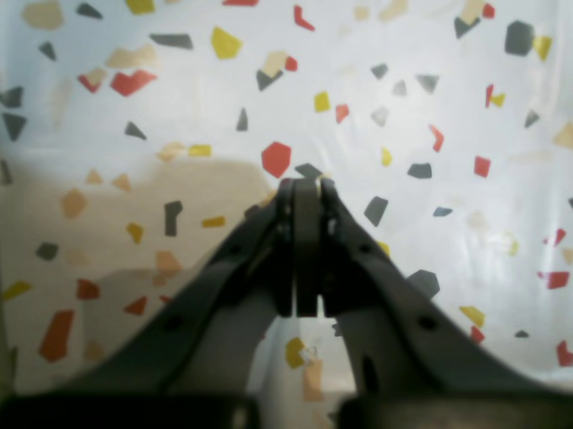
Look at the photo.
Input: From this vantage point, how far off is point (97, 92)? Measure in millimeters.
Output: 131 mm from the camera.
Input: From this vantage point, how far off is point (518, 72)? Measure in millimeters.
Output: 132 mm from the camera.
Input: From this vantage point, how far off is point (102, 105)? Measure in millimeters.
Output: 131 mm from the camera.
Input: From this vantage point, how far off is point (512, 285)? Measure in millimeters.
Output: 138 mm from the camera.
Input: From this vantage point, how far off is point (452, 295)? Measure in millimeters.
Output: 139 mm from the camera.
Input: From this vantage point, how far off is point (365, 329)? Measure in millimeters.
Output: 80 mm from the camera.
